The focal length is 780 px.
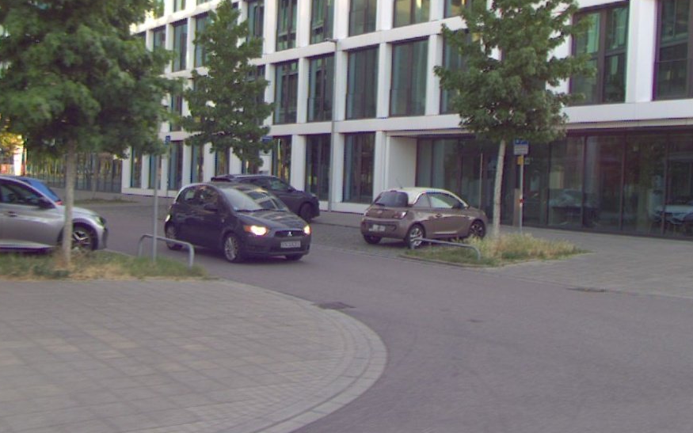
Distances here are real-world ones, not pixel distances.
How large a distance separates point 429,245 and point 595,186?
47.5m

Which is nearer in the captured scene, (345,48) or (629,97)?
(629,97)

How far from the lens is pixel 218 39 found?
27711 millimetres

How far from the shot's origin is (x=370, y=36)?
32.2 meters

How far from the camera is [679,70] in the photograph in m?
23.3

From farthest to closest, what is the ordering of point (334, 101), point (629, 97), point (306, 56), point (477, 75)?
point (306, 56) → point (334, 101) → point (629, 97) → point (477, 75)

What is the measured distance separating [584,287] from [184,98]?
1835cm

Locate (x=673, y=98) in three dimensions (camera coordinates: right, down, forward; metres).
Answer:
(8.93, -3.14, 23.02)

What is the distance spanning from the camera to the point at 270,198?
644 inches

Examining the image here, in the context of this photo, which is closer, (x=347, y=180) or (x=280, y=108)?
(x=347, y=180)

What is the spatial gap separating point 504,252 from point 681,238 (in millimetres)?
6528

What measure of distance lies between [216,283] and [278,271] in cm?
232

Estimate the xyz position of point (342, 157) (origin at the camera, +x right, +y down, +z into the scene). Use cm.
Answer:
(-22, -249, 3430)

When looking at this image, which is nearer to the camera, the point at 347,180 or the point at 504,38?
the point at 504,38

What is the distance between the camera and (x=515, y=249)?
18.1 meters

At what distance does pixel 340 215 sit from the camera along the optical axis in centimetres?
2725

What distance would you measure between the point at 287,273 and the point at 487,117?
25.8 ft

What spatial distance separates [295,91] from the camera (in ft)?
118

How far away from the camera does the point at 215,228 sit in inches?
609

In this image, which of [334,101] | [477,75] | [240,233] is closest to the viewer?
[240,233]

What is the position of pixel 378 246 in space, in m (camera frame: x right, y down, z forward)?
(0.74, 0.69, 18.88)

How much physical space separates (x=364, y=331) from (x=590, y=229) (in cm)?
1684

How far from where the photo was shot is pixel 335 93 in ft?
111
